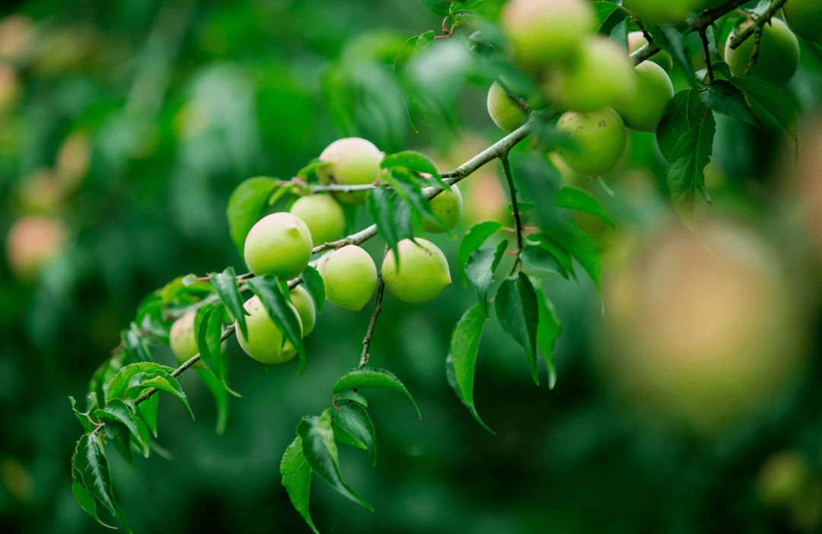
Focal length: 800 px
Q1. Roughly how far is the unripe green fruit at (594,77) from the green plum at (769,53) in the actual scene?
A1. 17.3 cm.

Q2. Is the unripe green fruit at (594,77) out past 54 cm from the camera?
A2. No.

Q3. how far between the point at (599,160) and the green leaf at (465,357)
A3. 11.2 cm.

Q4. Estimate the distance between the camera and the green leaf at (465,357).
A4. 38.6 cm.

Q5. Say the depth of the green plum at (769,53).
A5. 42.3 cm.

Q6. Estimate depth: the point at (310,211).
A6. 42.2 cm.

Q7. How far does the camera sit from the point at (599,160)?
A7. 37.4 cm.

